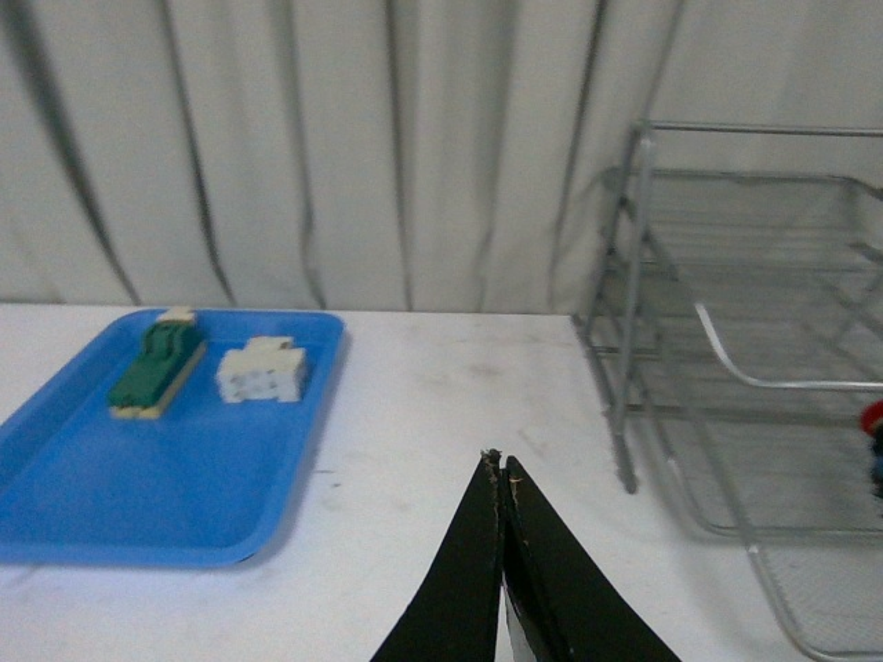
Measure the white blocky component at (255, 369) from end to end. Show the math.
True size ≈ 8.4 cm
Endpoints: (218, 370), (305, 368)
Apparent size = √((305 − 218)² + (370 − 368)²) = 87 px
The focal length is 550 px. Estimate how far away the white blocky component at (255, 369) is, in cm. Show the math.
Depth = focal length × true size ÷ apparent size = 550 × 8.4 ÷ 87 = 53.1 cm
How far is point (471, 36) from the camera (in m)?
0.511
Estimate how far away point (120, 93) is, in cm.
54.3
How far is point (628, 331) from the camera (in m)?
0.484
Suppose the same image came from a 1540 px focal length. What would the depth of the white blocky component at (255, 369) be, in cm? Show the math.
Depth = focal length × true size ÷ apparent size = 1540 × 8.4 ÷ 87 = 148.7 cm
